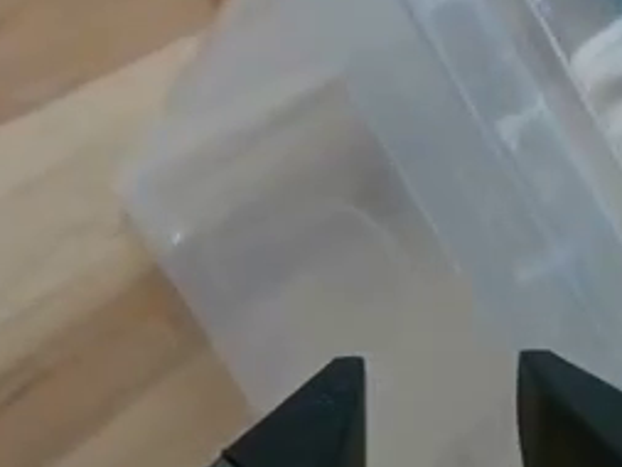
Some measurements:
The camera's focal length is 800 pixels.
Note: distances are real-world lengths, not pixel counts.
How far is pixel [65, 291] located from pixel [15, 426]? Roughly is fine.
It's about 4 cm.

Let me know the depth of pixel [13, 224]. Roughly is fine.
Roughly 23 cm.

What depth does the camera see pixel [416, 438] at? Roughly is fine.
Pixel [416, 438] sits about 29 cm away.

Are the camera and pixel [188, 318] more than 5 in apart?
Yep

